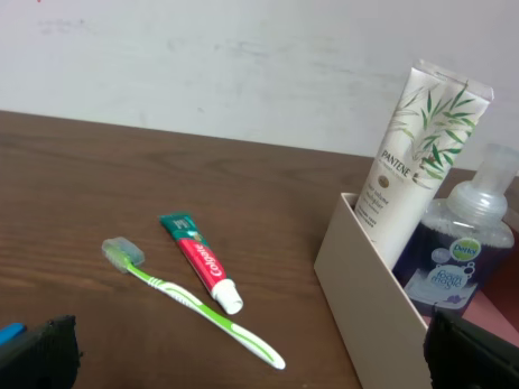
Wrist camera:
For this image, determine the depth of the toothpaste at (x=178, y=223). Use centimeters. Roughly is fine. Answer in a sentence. The toothpaste at (x=178, y=223) appears at a camera distance of 38 cm.
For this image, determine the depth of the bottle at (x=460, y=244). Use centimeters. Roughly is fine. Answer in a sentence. The bottle at (x=460, y=244) appears at a camera distance of 30 cm.
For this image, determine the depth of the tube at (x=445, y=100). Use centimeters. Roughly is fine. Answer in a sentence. The tube at (x=445, y=100) appears at a camera distance of 24 cm.
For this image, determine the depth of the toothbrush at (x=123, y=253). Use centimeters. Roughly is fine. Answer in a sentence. The toothbrush at (x=123, y=253) appears at a camera distance of 33 cm.
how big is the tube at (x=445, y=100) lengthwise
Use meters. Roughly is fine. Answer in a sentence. The overall length of the tube at (x=445, y=100) works out to 0.13 m.
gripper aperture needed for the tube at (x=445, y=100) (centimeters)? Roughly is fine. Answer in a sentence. For the tube at (x=445, y=100), the width is 5 cm.
